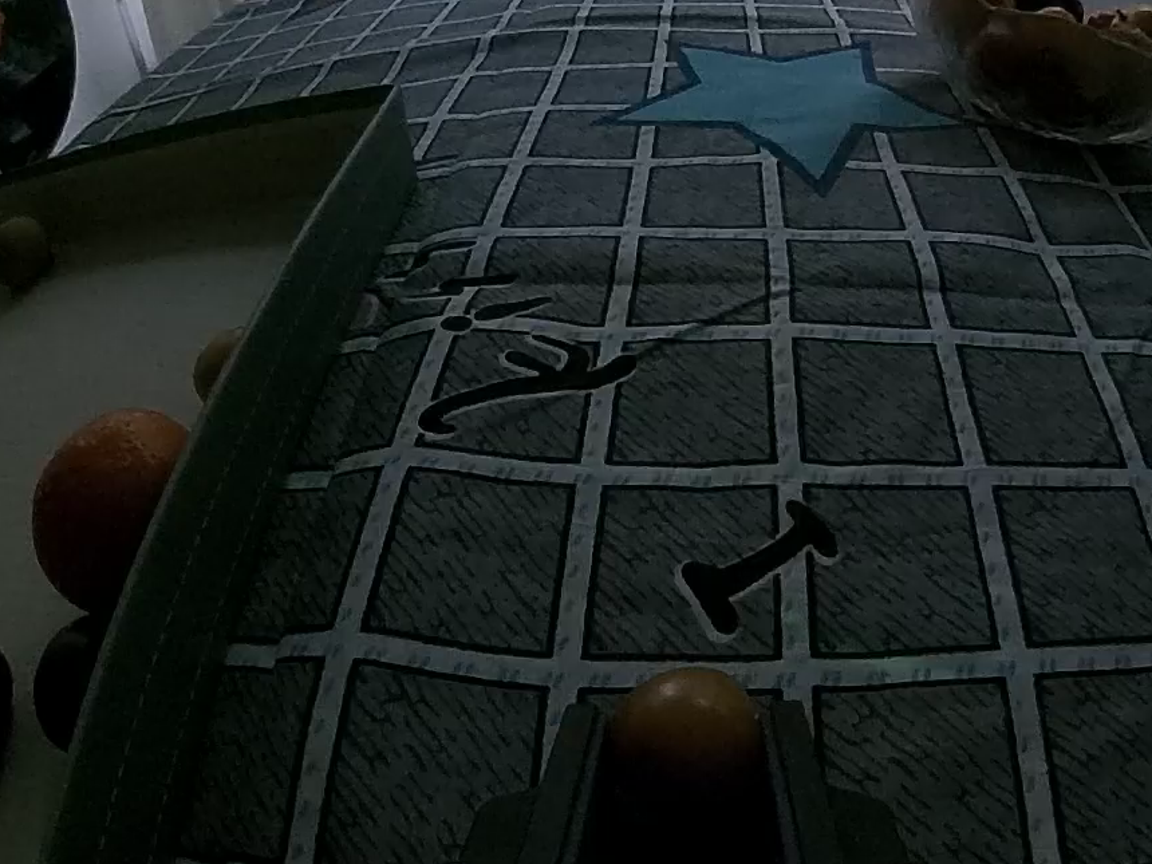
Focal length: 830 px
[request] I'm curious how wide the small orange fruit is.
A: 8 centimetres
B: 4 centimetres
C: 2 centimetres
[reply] C
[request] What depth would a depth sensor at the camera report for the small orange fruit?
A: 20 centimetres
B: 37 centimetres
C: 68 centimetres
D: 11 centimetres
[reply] D
